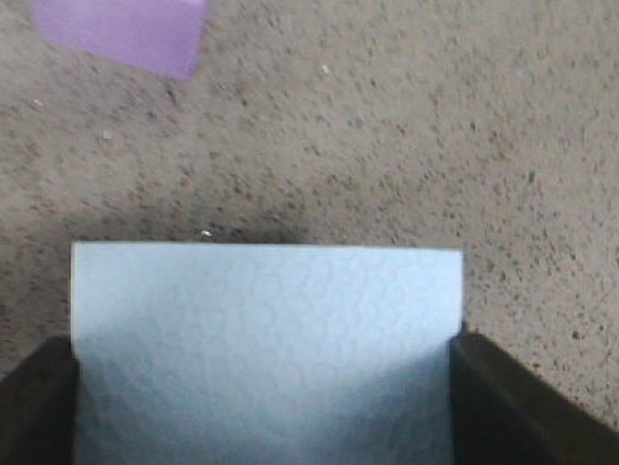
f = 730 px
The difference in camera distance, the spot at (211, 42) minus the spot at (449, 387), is 0.18 m.
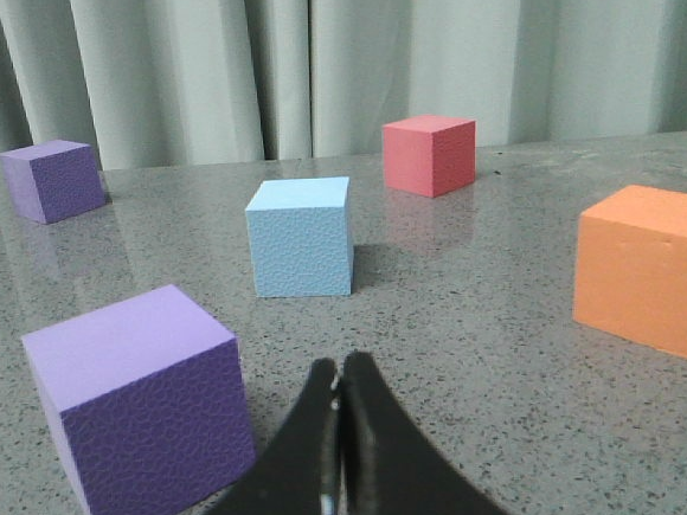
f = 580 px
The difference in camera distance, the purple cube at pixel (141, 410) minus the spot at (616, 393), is -0.07 m.
